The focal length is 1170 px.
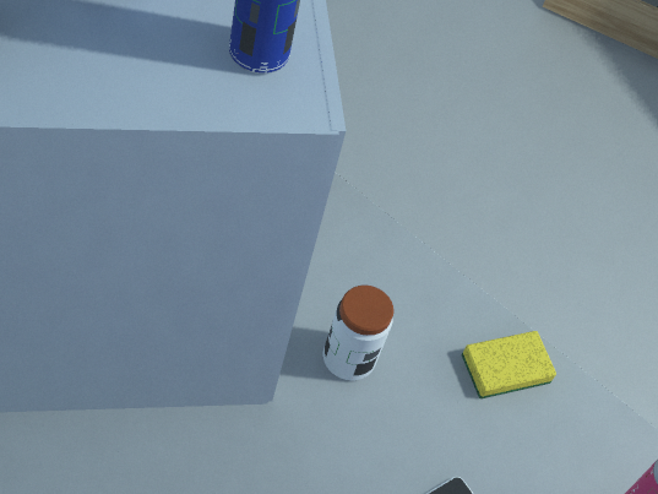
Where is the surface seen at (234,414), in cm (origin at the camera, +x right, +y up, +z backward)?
(-11.3, -20.1, -139.2)

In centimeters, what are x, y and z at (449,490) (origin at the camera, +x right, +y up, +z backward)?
(14.2, -28.9, -137.2)

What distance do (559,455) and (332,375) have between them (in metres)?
0.30

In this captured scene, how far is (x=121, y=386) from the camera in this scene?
132.8 cm

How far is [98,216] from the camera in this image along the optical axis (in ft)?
3.46

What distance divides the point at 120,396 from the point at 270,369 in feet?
0.58

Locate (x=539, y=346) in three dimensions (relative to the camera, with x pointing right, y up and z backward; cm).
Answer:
(27.1, -12.7, -148.9)

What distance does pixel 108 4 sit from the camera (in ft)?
3.40

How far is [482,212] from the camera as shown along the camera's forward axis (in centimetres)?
249.8

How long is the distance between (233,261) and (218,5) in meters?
0.24

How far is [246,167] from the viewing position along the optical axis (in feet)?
3.34

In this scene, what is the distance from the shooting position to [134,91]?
38.78 inches

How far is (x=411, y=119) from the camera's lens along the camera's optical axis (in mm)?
2615

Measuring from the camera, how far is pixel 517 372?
4.796ft

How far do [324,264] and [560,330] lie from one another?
3.156 ft

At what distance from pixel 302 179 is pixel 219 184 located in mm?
73

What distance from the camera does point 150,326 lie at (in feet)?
4.02
